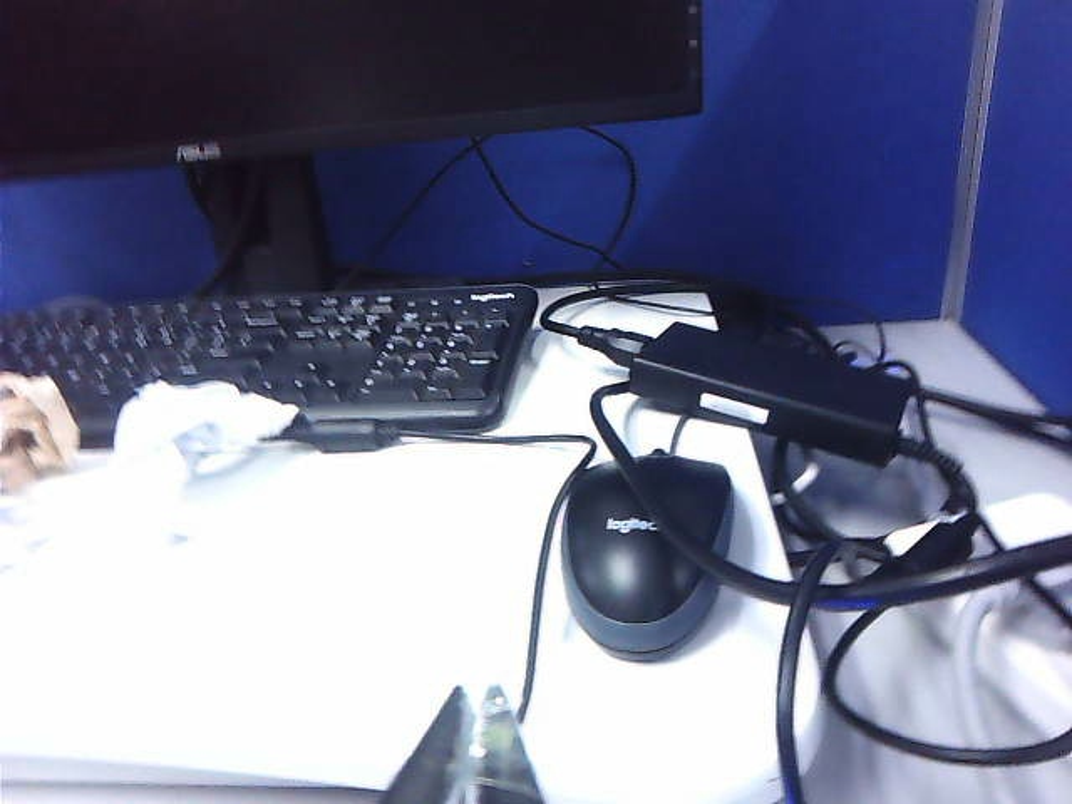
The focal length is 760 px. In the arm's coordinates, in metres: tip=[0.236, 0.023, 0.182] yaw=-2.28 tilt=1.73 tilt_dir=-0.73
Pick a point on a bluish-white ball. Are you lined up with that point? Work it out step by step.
Bluish-white ball: pixel (193, 427)
Spot straight below the gripper: below the image
Error right in the image: about -0.182 m
Error up in the image: about 0.268 m
Image right, in the arm's axes = (cos(yaw), sin(yaw)) = (cos(-2.28), sin(-2.28)) = (-0.651, -0.759)
Image up, in the arm's axes = (-sin(yaw), cos(yaw)) = (0.759, -0.651)
Move = error right * image right + error up * image up = -0.182 * (-0.651, -0.759) + 0.268 * (0.759, -0.651) = (0.322, -0.036) m
New position = tip + move = (0.236, 0.023) + (0.322, -0.036) = (0.558, -0.013) m
Length of the move = sqrt(0.322^2 + (-0.036)^2) = 0.324 m
Lined up (within 0.02 m)? 0.324 >= 0.02, so no
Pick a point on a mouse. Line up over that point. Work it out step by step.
Mouse: pixel (640, 555)
Spot straight below the gripper: below the image
Error right in the image: about 0.028 m
Error up in the image: about 0.143 m
Image right, in the arm's axes = (cos(yaw), sin(yaw)) = (cos(-2.28), sin(-2.28)) = (-0.651, -0.759)
Image up, in the arm's axes = (-sin(yaw), cos(yaw)) = (0.759, -0.651)
Move = error right * image right + error up * image up = 0.028 * (-0.651, -0.759) + 0.143 * (0.759, -0.651) = (0.090, -0.114) m
New position = tip + move = (0.236, 0.023) + (0.090, -0.114) = (0.326, -0.091) m
Length of the move = sqrt(0.090^2 + (-0.114)^2) = 0.145 m
Already lined up (within 0.02 m)? 0.145 >= 0.02, so no
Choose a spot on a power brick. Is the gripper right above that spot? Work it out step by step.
Power brick: pixel (779, 391)
Spot straight below the gripper: below the image
Error right in the image: about 0.107 m
Error up in the image: about 0.273 m
Image right, in the arm's axes = (cos(yaw), sin(yaw)) = (cos(-2.28), sin(-2.28)) = (-0.651, -0.759)
Image up, in the arm's axes = (-sin(yaw), cos(yaw)) = (0.759, -0.651)
Move = error right * image right + error up * image up = 0.107 * (-0.651, -0.759) + 0.273 * (0.759, -0.651) = (0.138, -0.259) m
New position = tip + move = (0.236, 0.023) + (0.138, -0.259) = (0.374, -0.236) m
Length of the move = sqrt(0.138^2 + (-0.259)^2) = 0.293 m
Lined up (within 0.02 m)? 0.293 >= 0.02, so no
